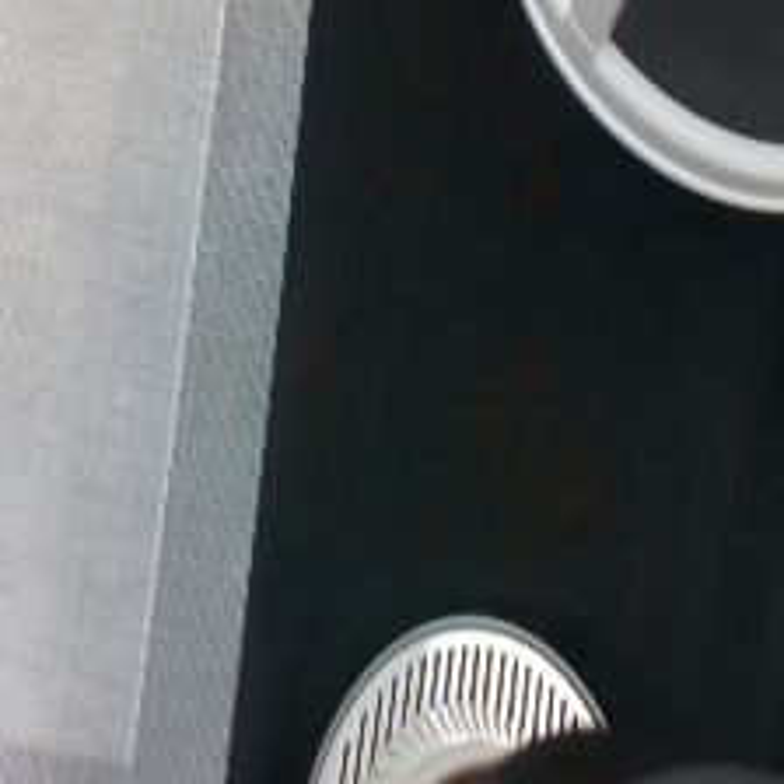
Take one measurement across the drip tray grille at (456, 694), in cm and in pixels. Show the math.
Real size ≈ 10.5 cm
Opposite edges: (327, 734), (562, 662)
Size in the image = √((562 − 327)² + (734 − 662)²) = 246 px
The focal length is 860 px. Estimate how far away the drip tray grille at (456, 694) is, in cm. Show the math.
Depth = focal length × real size / size in the image = 860 × 10.5 / 246 = 36.7 cm
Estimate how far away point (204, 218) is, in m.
0.415
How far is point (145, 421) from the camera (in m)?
0.403
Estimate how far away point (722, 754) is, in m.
0.404
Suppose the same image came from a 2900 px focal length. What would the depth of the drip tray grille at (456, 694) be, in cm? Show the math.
Depth = focal length × real size / size in the image = 2900 × 10.5 / 246 = 123.8 cm
